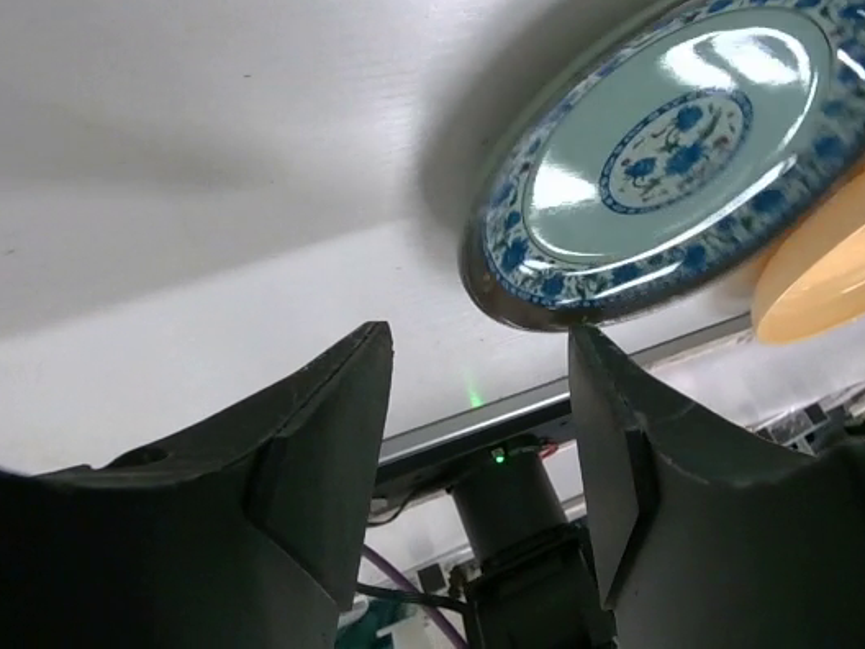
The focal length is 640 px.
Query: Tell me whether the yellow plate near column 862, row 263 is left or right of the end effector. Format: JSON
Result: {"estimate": "right"}
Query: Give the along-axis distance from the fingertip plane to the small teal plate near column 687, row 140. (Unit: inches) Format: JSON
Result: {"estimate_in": 3.0}
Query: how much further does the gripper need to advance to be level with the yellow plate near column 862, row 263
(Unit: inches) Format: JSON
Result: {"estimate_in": 6.5}
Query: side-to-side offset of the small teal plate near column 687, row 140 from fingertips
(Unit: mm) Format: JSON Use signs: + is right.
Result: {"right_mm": 65}
